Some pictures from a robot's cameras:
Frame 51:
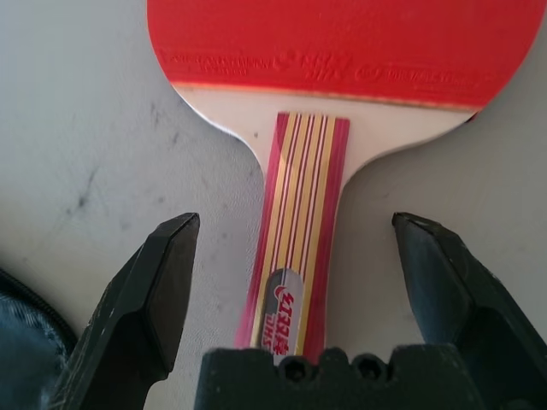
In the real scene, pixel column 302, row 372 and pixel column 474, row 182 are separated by 0.101 m, point to point.
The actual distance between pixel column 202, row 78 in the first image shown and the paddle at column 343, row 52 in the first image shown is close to 0.056 m.
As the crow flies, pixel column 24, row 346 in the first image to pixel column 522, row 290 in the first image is 0.196 m.
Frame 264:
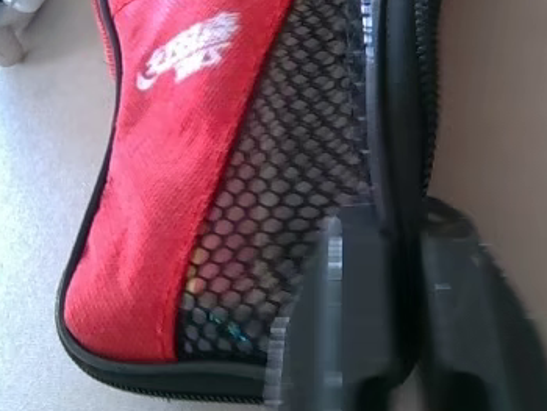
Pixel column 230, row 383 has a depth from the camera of 0.140 m.
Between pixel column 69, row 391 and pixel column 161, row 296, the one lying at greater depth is pixel column 69, row 391.
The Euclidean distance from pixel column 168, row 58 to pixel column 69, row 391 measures 0.111 m.
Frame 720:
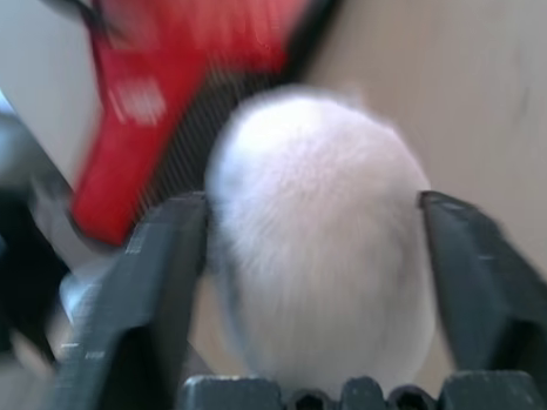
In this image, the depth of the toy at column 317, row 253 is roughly 0.126 m.
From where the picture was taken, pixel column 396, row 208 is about 0.135 m away.
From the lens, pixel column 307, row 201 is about 0.128 m away.
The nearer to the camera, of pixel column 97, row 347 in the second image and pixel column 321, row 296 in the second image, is pixel column 321, row 296 in the second image.
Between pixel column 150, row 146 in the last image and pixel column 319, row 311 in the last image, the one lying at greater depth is pixel column 150, row 146 in the last image.
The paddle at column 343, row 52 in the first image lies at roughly 0.126 m from the camera.
